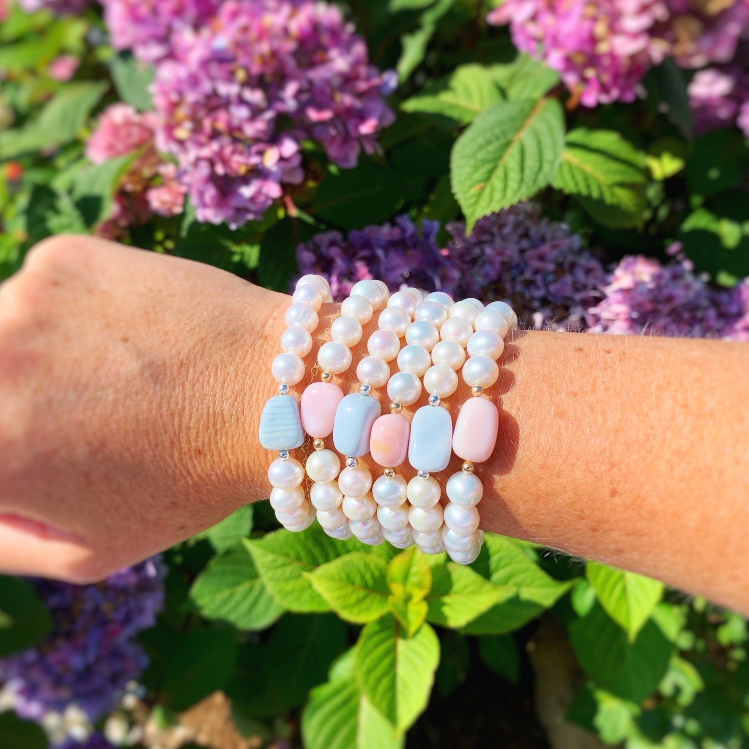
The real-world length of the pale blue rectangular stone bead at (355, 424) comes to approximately 0.7 in.
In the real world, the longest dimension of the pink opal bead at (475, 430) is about 0.7 in.
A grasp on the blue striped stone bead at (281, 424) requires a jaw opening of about 0.4 in.
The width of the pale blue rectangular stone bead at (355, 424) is 0.4 in.
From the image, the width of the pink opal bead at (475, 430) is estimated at 0.4 in.
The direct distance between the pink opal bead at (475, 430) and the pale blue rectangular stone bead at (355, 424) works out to 1.3 in.
